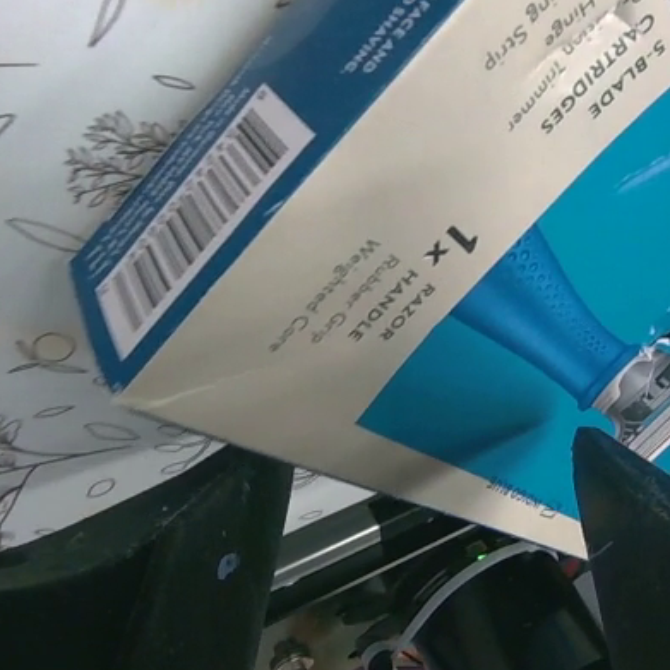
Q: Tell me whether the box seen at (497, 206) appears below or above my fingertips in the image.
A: above
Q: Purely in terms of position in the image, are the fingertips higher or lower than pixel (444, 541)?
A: higher
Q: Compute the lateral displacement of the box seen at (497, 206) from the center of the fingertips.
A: right: 1 cm
